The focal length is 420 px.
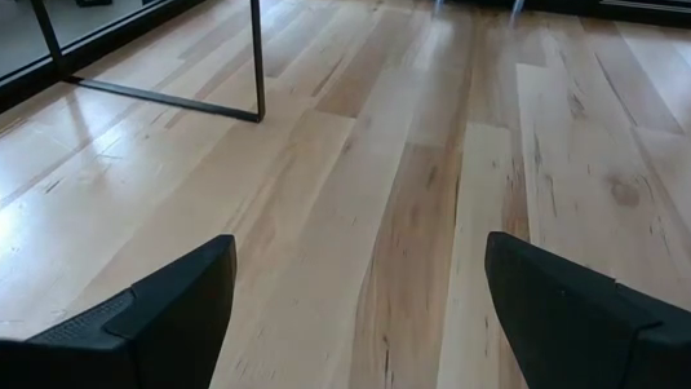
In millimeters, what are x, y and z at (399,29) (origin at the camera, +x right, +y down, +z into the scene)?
(65, -201, 506)

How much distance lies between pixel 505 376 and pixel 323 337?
8.4 cm

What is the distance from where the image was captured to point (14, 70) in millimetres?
336

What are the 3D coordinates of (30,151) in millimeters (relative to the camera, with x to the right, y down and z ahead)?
(-230, -31, 289)

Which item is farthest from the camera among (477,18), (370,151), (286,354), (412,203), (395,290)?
(477,18)

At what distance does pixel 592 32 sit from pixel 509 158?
32.9 cm

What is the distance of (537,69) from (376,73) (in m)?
0.173

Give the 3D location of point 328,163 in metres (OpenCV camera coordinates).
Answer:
(-0.013, -0.022, 0.302)

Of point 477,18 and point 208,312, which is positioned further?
point 477,18

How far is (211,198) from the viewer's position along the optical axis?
266 millimetres

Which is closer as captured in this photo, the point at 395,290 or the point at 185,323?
the point at 185,323

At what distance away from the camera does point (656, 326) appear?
6.3 centimetres

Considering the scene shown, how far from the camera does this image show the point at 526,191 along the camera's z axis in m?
0.292

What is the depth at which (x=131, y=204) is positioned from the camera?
256mm

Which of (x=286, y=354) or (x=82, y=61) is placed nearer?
(x=286, y=354)

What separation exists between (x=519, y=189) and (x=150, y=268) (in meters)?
0.240

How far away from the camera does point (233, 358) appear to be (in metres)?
0.189

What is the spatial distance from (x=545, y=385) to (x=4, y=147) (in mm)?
362

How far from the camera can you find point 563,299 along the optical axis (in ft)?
0.256

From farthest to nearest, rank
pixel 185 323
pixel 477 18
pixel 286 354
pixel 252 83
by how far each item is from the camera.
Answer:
pixel 477 18
pixel 252 83
pixel 286 354
pixel 185 323

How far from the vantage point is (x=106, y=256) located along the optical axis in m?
0.225

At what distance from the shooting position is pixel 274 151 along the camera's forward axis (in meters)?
0.307

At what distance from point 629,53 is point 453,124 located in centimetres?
28.7
